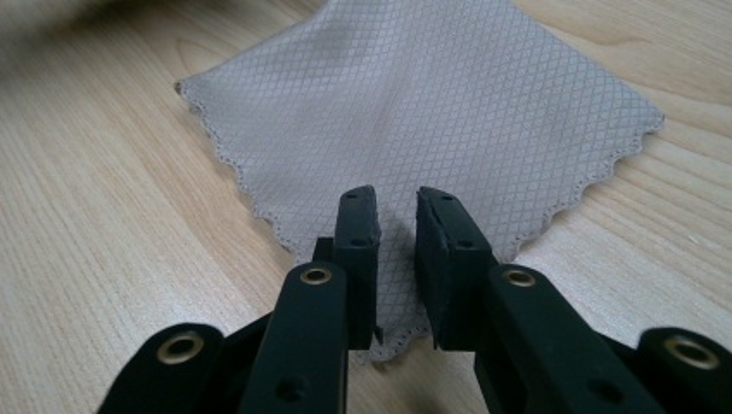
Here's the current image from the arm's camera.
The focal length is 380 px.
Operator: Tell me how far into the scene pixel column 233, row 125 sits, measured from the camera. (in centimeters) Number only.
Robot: 13.8
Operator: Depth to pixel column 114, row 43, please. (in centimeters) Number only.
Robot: 18.0
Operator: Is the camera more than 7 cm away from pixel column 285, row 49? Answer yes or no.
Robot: Yes.
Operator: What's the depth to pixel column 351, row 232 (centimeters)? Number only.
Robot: 7.7
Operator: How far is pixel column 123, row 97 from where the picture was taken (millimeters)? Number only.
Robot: 161
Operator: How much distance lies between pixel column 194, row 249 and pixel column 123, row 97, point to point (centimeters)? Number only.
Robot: 8.7
